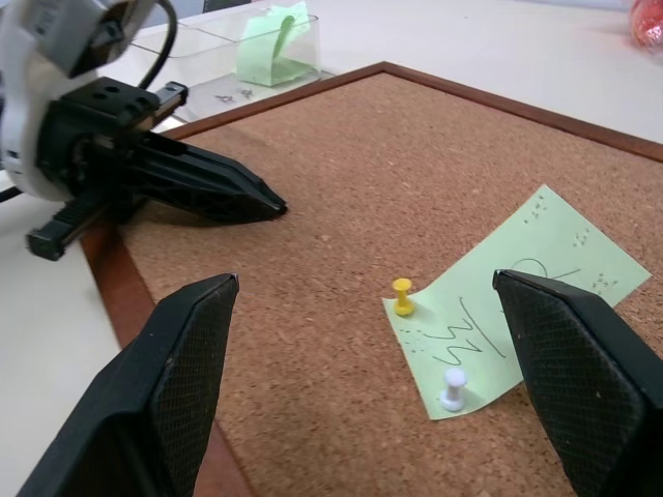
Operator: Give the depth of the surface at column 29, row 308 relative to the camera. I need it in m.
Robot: 0.181 m.
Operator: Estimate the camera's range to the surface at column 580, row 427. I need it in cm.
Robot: 6.8 cm.
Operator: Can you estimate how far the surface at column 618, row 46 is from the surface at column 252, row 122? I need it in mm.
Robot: 384 mm.
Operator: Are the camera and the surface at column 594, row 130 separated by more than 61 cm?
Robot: Nope.
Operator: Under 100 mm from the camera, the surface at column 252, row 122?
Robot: Nope.
